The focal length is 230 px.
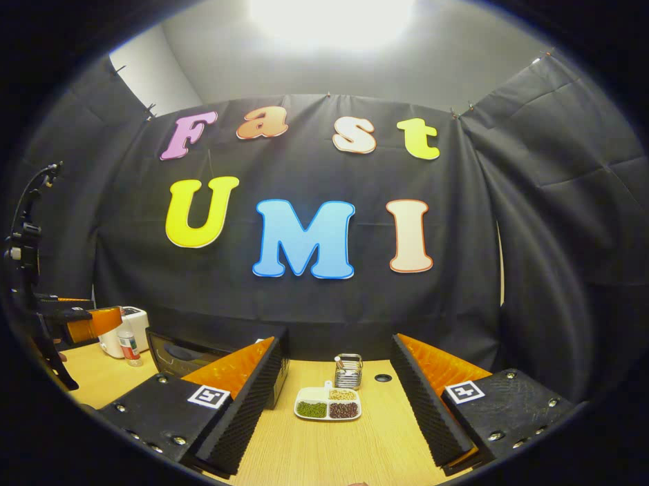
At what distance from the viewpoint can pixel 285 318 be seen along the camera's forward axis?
0.64m

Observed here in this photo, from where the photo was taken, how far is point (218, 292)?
2.150 feet

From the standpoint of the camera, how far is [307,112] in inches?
32.62

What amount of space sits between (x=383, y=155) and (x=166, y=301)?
41.00 inches

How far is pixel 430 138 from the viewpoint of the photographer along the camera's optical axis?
78.9cm

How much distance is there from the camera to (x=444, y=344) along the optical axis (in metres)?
0.62

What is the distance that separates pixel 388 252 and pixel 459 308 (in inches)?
13.87

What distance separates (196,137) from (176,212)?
1.461 feet

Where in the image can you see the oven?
[184, 354]

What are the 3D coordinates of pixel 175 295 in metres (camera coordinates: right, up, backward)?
(-0.547, -0.215, -0.654)

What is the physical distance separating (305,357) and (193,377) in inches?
26.22

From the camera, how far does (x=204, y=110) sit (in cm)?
85.9

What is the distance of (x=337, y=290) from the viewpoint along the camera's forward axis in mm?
658

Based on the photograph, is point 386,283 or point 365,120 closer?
point 386,283

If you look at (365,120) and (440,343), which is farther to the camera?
(365,120)

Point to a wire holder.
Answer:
(347, 371)

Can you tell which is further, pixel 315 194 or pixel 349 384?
pixel 315 194

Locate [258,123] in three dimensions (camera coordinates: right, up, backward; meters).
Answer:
(-0.295, 0.595, -0.808)

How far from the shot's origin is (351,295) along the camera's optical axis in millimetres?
655
